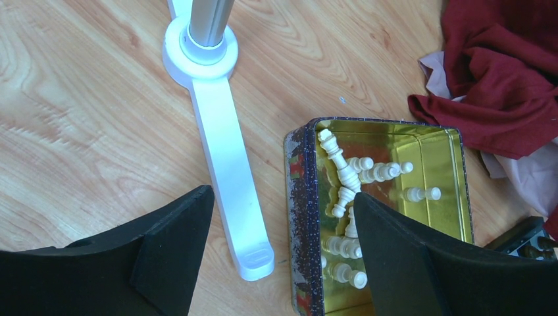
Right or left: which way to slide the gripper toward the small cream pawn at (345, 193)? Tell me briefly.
Should be right.

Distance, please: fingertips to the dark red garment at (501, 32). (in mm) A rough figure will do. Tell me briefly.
I estimate 337 mm.

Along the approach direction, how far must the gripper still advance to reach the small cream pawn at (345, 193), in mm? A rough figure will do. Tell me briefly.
It's 65 mm.

